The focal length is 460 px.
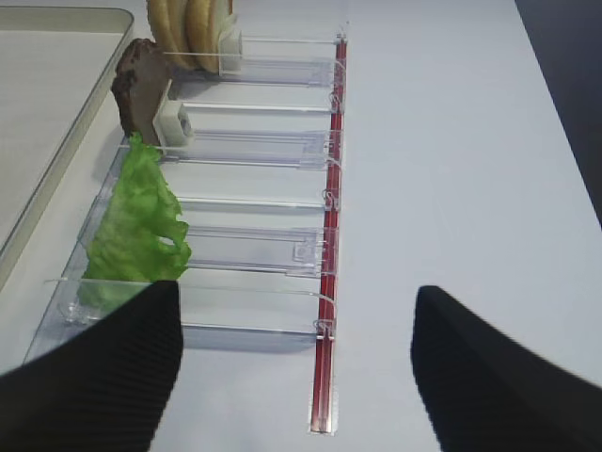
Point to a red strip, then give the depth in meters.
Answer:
[326,282], 0.323 meters

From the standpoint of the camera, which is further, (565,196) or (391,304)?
(565,196)

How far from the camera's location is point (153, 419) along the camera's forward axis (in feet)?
0.339

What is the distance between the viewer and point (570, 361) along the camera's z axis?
0.288m

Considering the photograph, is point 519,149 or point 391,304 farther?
point 519,149

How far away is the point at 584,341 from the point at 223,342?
23.1cm

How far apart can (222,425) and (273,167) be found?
0.672 feet

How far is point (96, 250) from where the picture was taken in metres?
0.297

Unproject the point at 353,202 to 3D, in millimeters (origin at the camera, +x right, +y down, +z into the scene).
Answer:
(40, -7, 367)

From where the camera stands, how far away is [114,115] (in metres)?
0.439

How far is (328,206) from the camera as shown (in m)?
0.364

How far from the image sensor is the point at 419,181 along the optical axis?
14.91 inches

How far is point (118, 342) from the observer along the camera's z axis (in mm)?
85

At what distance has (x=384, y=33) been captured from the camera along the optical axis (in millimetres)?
513

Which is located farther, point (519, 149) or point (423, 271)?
point (519, 149)

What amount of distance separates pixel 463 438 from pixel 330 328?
0.215 meters

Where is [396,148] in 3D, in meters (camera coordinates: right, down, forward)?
(0.082, -0.056, 0.403)

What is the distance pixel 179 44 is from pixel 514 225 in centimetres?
32.1
